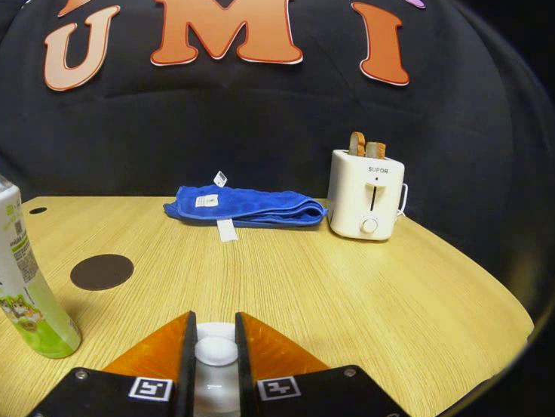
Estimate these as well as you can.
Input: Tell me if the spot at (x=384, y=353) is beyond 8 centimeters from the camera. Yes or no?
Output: Yes.
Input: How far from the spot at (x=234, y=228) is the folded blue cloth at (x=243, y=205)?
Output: About 6.6 centimeters.
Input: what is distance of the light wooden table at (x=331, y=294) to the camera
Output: About 29.1 centimeters.
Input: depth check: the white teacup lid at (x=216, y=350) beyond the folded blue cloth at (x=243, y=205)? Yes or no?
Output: No.
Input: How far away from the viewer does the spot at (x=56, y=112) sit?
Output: About 45.0 centimeters.
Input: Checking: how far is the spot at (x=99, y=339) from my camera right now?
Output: About 15.7 centimeters.
